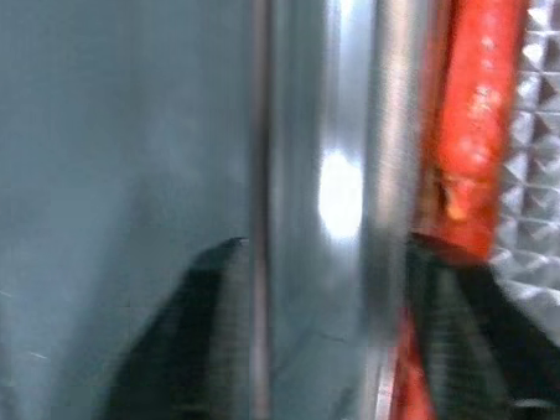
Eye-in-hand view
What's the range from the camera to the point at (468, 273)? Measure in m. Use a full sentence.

In this image, the depth of the point at (468, 273) is roughly 0.075 m.

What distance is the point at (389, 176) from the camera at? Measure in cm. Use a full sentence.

From the viewpoint of this photo, the point at (389, 176) is 9.0 cm away.

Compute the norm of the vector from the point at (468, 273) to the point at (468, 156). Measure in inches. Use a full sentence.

The real-world distance between the point at (468, 273) and the point at (468, 156) is approximately 1.3 in.

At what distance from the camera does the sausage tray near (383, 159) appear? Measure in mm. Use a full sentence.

The sausage tray near (383, 159) has a depth from the camera of 90 mm.

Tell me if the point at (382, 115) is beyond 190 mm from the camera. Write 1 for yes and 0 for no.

0

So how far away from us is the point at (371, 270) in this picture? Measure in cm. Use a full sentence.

The range from the camera to the point at (371, 270) is 9.6 cm.

